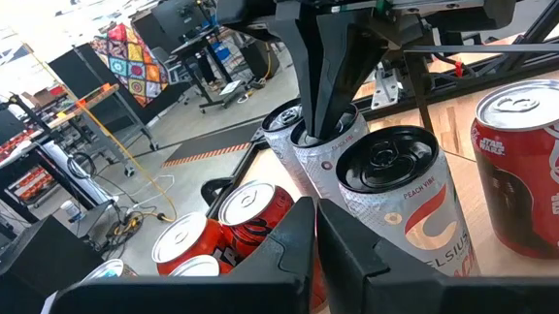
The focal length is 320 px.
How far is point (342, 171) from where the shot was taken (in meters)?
0.173

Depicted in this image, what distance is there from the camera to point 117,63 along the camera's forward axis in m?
5.108

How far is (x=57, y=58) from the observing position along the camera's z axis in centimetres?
444.6

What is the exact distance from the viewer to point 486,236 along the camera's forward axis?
26.7 centimetres

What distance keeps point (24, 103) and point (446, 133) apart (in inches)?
133.20

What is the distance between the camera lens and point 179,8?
390.0cm

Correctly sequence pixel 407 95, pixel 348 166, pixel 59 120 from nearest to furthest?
pixel 348 166 → pixel 407 95 → pixel 59 120

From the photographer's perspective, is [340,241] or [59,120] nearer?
[340,241]

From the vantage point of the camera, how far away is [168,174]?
3.368 meters

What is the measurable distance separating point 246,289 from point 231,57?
5.168m

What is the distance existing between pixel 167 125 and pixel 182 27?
5.443ft

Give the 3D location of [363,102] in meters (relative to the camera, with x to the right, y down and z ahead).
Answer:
(0.173, -0.113, 0.645)

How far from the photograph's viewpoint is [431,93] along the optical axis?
0.537 metres

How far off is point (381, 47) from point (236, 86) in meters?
4.339

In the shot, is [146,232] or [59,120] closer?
[146,232]

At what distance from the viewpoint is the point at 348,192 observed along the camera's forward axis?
0.523 ft

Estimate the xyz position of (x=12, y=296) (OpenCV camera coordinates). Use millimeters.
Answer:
(-1537, 801, 1828)

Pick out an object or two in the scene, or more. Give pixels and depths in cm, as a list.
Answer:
- red Coca-Cola can (535,163): 18.2 cm
- tall black-topped can (399,188): 14.5 cm
- tall white can (295,145): 22.4 cm
